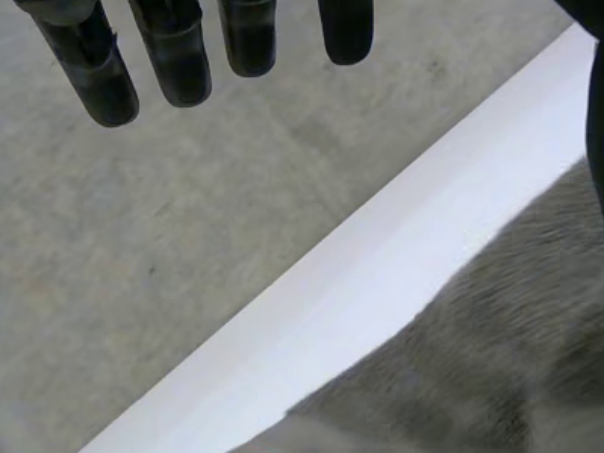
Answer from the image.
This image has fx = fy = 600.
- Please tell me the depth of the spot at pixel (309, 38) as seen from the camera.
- 70.8 centimetres.
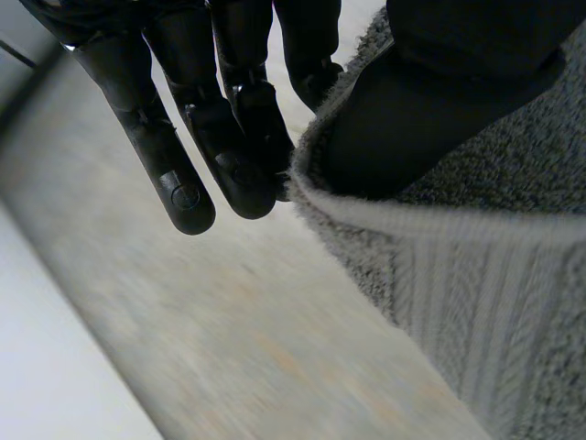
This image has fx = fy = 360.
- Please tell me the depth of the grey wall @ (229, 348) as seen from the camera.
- 58.0 centimetres.
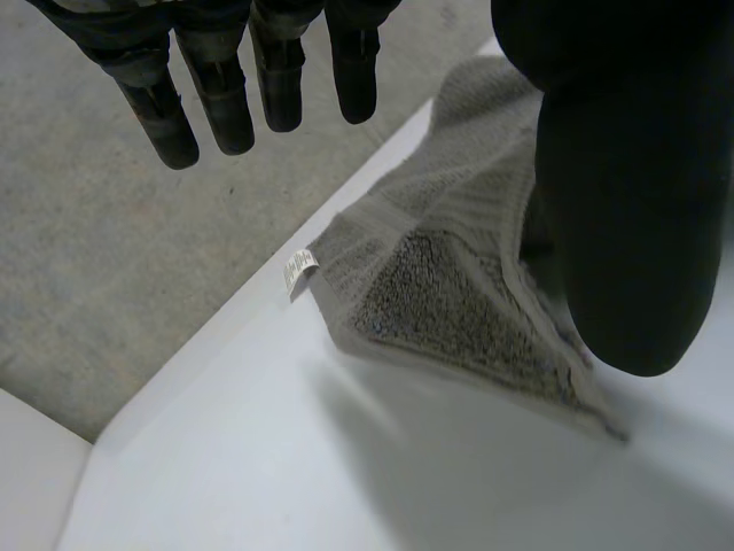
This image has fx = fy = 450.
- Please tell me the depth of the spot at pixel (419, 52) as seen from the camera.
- 66.7 centimetres.
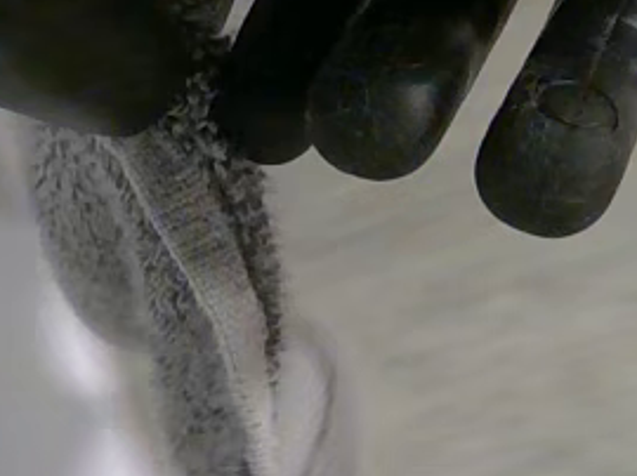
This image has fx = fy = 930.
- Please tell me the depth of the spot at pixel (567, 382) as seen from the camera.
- 56.6 centimetres.
